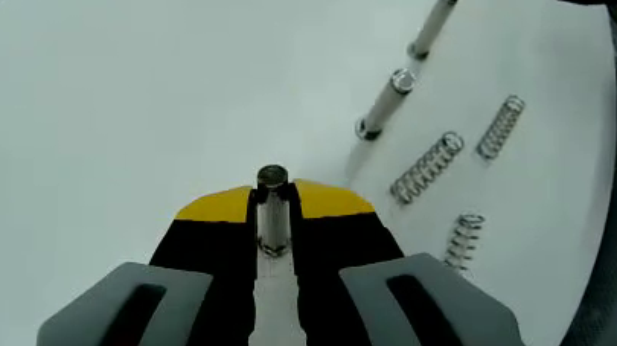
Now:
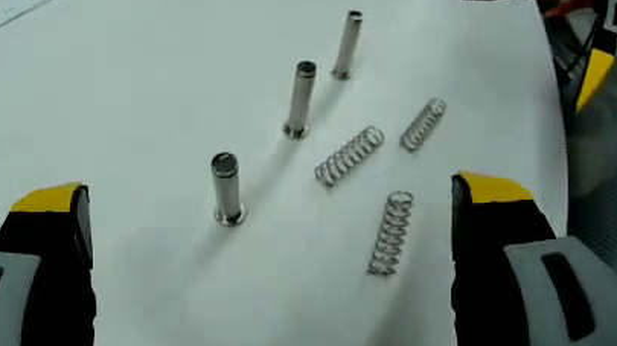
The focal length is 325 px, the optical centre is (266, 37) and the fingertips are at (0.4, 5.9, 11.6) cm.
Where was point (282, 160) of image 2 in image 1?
[354, 169]
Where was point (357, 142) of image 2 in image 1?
[435, 152]
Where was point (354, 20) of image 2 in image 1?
[446, 1]
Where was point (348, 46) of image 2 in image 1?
[433, 28]
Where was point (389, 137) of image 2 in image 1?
[466, 143]
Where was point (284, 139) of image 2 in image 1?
[356, 141]
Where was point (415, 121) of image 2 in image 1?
[493, 123]
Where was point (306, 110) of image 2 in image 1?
[388, 113]
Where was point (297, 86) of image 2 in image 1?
[386, 95]
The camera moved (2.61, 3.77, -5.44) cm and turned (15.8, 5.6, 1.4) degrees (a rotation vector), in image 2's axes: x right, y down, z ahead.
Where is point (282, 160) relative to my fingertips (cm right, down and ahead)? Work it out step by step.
Same point in image 1: (354, 169)
Lens distortion: large, but it mostly cancels out here
Corrected for the turn = (354, 169) rotated by (-15.8, -5.6, -1.4) degrees = (337, 283)
Disparity in y = 283 - 160 = 123 px
Pixels from centre = 283 - 37 = 246 px
Depth = (focal length * move down - pixels from centre * move ahead) / disparity = (325 * 3.77 - 246 * (-5.44)) / 123 = (1225.25 - (-1338.24)) / 123 = 2563.49 / 123 = 20.8 cm
Right of the camera ~ 1.1 cm
Down from the camera ~ 8.4 cm
From the fingertips = (right, down, depth) - fingertips = (1.1, 8.4, 20.8) - (0.4, 5.9, 11.6) = (0.7, 2.5, 9.2) cm
Would closing now pinch that exact spot? no
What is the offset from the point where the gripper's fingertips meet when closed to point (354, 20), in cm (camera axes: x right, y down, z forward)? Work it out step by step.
Same point in image 1: (446, 1)
Lens distortion: large, but it mostly cancels out here
Corrected for the turn = (446, 1) rotated by (-15.8, -5.6, -1.4) degrees = (407, 87)
Disparity in y = 87 - 20 = 67 px
Pixels from centre = 87 - 37 = 50 px
Depth = (focal length * move down - pixels from centre * move ahead) / disparity = (325 * 3.77 - 50 * (-5.44)) / 67 = (1225.25 - (-272)) / 67 = 1497.25 / 67 = 22.3 cm
Right of the camera = (x - centre x) * depth / focal length = (354 - 266) * 22.3 / 325 = 6.0 cm
Down from the camera = (y - centre y) * depth / focal length = (20 - 37) * 22.3 / 325 = -1.2 cm
From the fingertips = (right, down, depth) - fingertips = (6.0, -1.2, 22.3) - (0.4, 5.9, 11.6) = (5.6, -7.1, 10.7) cm
Would closing now pinch that exact spot? no
